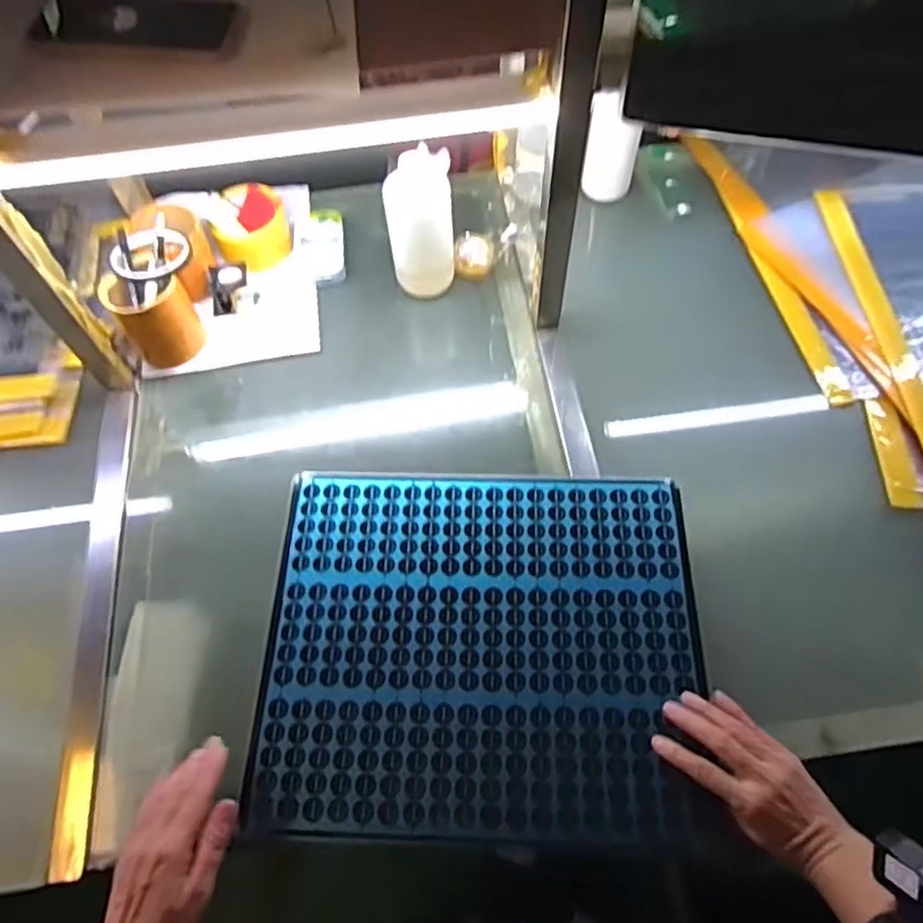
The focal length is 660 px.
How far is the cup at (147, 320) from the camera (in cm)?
76.2
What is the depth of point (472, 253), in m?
0.813
